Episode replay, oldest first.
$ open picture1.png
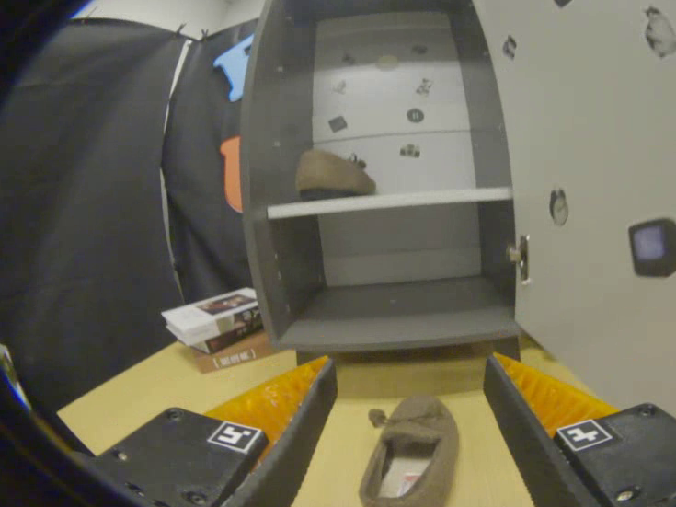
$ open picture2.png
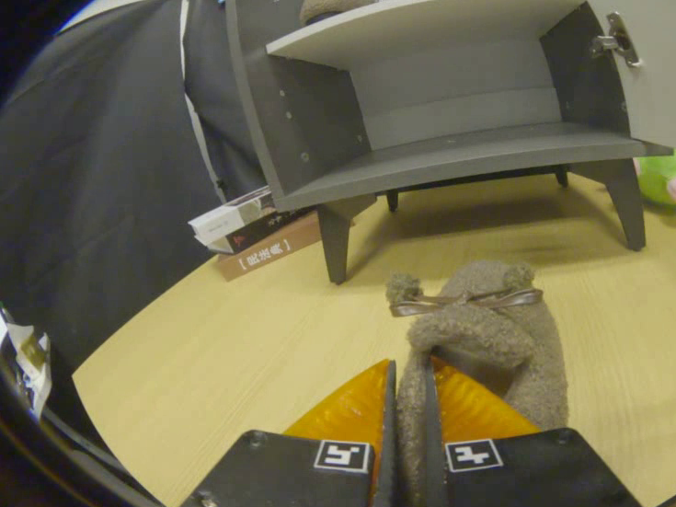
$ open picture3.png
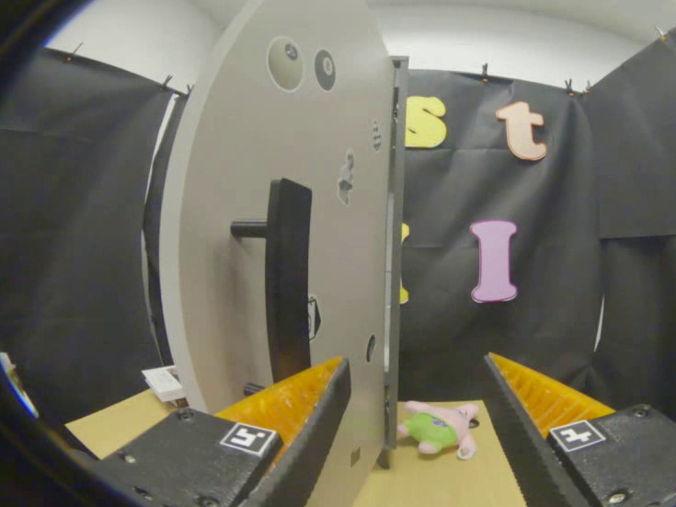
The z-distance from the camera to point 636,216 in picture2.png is 167 mm.
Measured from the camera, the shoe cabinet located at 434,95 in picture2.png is 403 mm away.
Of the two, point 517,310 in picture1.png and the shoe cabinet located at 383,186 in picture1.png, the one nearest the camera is point 517,310 in picture1.png.
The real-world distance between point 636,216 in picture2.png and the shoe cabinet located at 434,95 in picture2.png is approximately 376 mm.
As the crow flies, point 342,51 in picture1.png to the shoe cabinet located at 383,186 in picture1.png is 426 mm.
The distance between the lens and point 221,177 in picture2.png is 969 mm.
